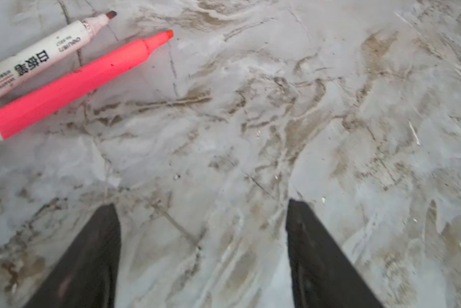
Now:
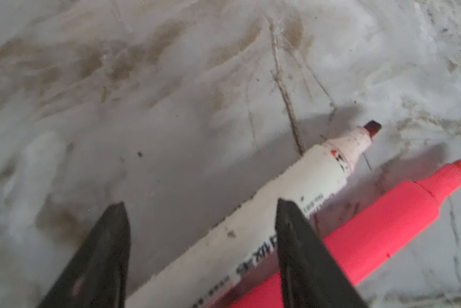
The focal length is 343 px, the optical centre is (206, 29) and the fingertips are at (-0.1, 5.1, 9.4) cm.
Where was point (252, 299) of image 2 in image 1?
[25, 99]
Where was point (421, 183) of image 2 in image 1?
[142, 40]
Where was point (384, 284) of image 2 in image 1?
[126, 96]
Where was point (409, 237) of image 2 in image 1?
[133, 65]
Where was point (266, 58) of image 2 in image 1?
out of view
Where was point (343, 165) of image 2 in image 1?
[86, 25]
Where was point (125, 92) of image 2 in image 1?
out of view
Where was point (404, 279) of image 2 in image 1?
[139, 94]
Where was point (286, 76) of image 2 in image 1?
out of view
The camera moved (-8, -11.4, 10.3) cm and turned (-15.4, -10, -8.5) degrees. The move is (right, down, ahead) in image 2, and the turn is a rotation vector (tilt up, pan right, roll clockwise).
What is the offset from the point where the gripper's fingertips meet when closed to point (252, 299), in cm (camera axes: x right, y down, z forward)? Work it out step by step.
Match in image 1: (25, 99)
Lens distortion: small
Without the rotation = (25, 99) rotated by (15.4, 10, 8.5) degrees = (96, -17)
Parallax in y = -17 − 299 = -316 px
Pixels from centre = -17 − 29 = -46 px
Depth = (focal length × move down − pixels from centre × move ahead) ÷ parallax = (343 × (-11.4) − (-46) × 10.3) ÷ (-316) = (-3910.2 − (-473.8)) ÷ (-316) = -3436.4 ÷ (-316) = 10.9 cm
Right of the camera ≈ 1.5 cm
Down from the camera ≈ 8.0 cm
From the fingertips = (right, down, depth) − fingertips = (1.5, 8.0, 10.9) − (-0.1, 5.1, 9.4) = (1.6, 2.9, 1.5) cm
If I closed now, would that point be between the fingertips? no
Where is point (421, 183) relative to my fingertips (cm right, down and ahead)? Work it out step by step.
Match in image 1: (142, 40)
Lens distortion: small
Without the rotation = (142, 40) rotated by (15.4, 10, 8.5) degrees = (208, -58)
Parallax in y = -58 − 183 = -241 px
Pixels from centre = -58 − 29 = -87 px
Depth = (focal length × move down − pixels from centre × move ahead) ÷ parallax = (343 × (-11.4) − (-87) × 10.3) ÷ (-241) = (-3910.2 − (-896.1)) ÷ (-241) = -3014.1 ÷ (-241) = 12.5 cm
Right of the camera ≈ 7.9 cm
Down from the camera ≈ 5.2 cm
From the fingertips = (right, down, depth) − fingertips = (7.9, 5.2, 12.5) − (-0.1, 5.1, 9.4) = (8.0, 0.1, 3.1) cm
If I closed now, would that point be between the fingertips? no
